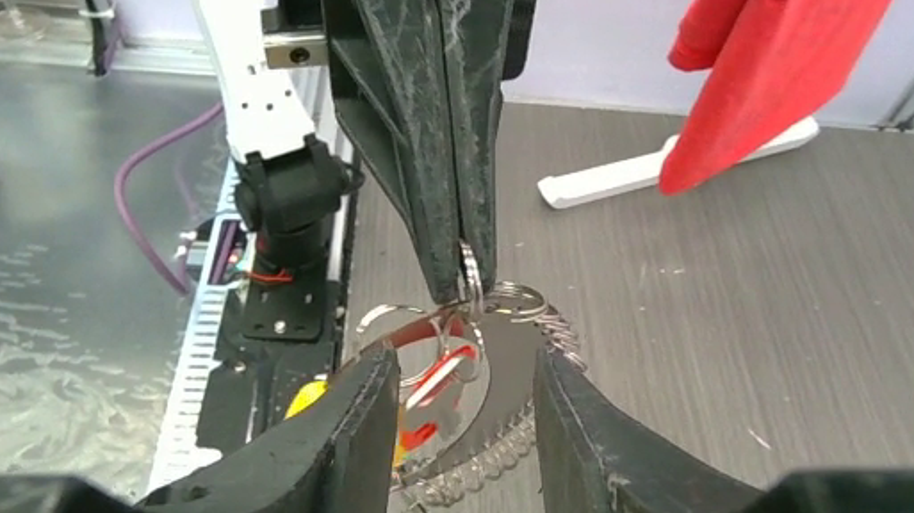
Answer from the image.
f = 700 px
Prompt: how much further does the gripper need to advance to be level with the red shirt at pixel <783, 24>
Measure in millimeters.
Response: Estimated 335 millimeters.

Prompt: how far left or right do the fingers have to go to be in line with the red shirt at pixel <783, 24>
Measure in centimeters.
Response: 20.1 centimeters to the right, roughly.

